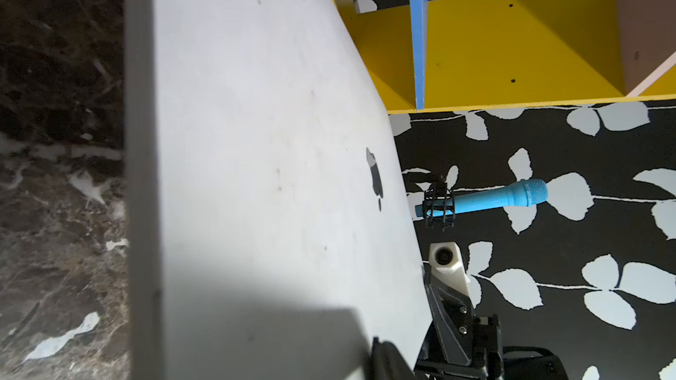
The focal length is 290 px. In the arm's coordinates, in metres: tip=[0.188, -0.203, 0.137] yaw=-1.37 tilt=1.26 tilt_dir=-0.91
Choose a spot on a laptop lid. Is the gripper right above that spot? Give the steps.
Laptop lid: pixel (266, 139)
Going straight down, the gripper lands at: (70, 303)
Error right in the image ≈ -0.029 m (as if seen from straight overhead; perspective puts the point's pixel right of the landing spot)
Error up in the image ≈ 0.062 m
Image right, in the arm's axes = (cos(yaw), sin(yaw)) = (cos(-1.37), sin(-1.37)) = (0.199, -0.980)
Image up, in the arm's axes = (-sin(yaw), cos(yaw)) = (0.980, 0.199)
Move = error right × image right + error up × image up = -0.029 × (0.199, -0.980) + 0.062 × (0.980, 0.199) = (0.055, 0.041) m
Goal = tip + move = (0.188, -0.203) + (0.055, 0.041) = (0.243, -0.162) m
Distance to move = √(0.055² + 0.041²) = 0.069 m
Lined up (within 0.02 m)? 0.069 ≥ 0.02, so no
